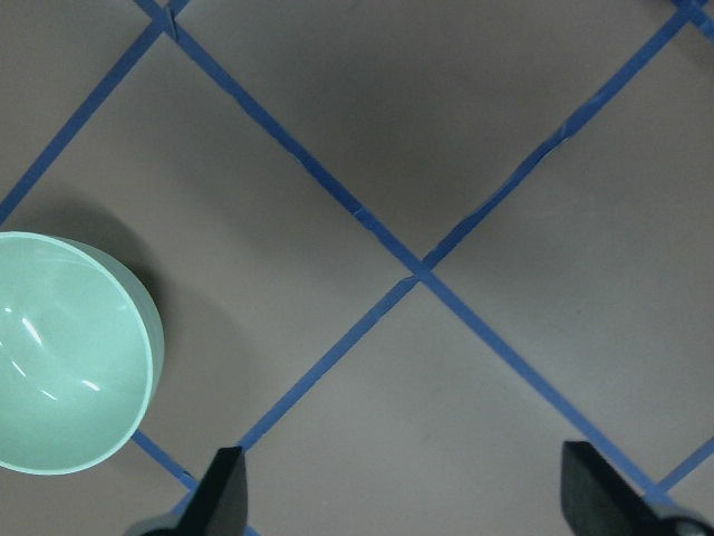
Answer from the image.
Say how far the tool tip is from the green bowl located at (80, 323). I'd put it at 11 in.
